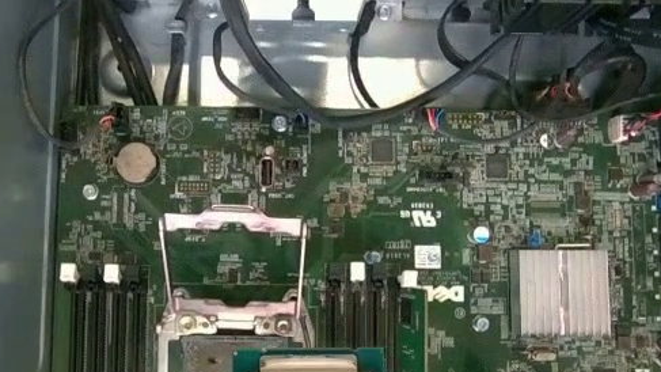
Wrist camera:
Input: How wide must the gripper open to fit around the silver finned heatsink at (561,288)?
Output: 1.8 inches
